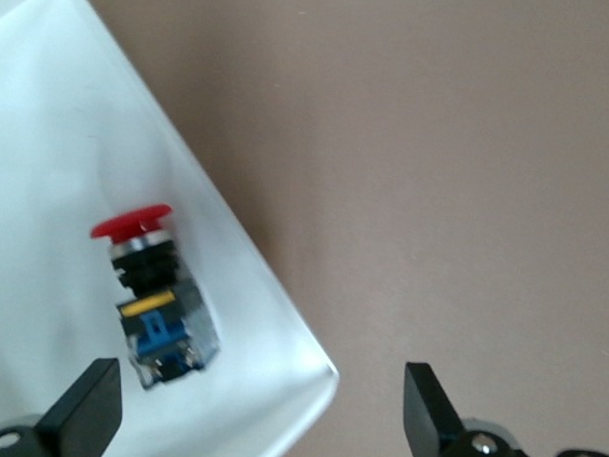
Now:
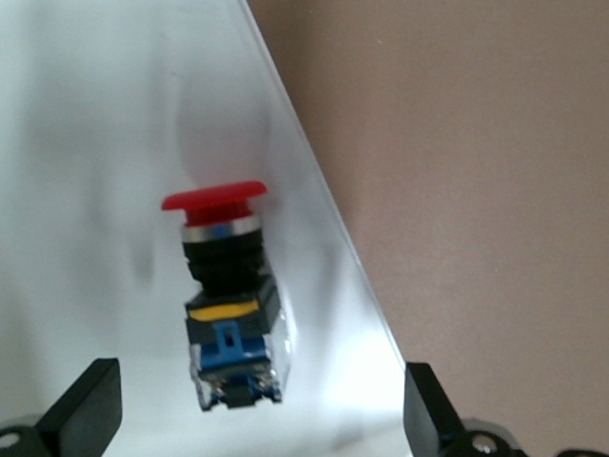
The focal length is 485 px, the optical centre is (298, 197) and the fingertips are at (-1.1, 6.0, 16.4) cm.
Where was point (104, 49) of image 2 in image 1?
[28, 128]
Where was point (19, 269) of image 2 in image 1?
out of view
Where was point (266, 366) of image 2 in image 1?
[187, 342]
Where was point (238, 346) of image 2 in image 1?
[164, 331]
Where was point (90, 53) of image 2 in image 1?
[19, 132]
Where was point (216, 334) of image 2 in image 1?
[145, 324]
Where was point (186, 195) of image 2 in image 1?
[108, 223]
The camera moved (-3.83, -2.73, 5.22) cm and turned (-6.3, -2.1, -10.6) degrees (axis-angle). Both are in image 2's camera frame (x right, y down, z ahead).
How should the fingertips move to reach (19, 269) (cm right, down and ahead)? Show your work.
In image 1: out of view, so can't triangulate
Estimated depth ≈ 20.9 cm
Right of the camera ≈ -12.2 cm
Down from the camera ≈ 3.1 cm
Offset = (right, down, depth) - fingertips = (-12.2, 3.1, 20.9) - (-1.1, 6.0, 16.4) = (-11.1, -2.9, 4.5) cm
Between the fingers? no
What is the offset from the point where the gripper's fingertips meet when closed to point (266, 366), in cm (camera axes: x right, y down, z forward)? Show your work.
In image 1: (187, 342)
Lens distortion: small
Corrected for the turn = (187, 342) rotated by (6.3, 2.1, 10.6) degrees = (189, 265)
Disparity in y = 265 - 366 = -101 px
Pixels from centre = 265 - 197 = 68 px
Depth = (focal length × move down - pixels from centre × move ahead) / disparity = (485 × (-2.73) - 68 × 5.22) / (-101) = (-1324.05 - 354.96) / (-101) = -1679.01 / (-101) = 16.6 cm
Right of the camera = (x - centre x) × depth / focal length = (266 - 298) × 16.6 / 485 = -1.1 cm
Down from the camera = (y - centre y) × depth / focal length = (366 - 197) × 16.6 / 485 = 5.8 cm
Offset = (right, down, depth) - fingertips = (-1.1, 5.8, 16.6) - (-1.1, 6.0, 16.4) = (0.0, -0.2, 0.2) cm
Between the fingers? yes
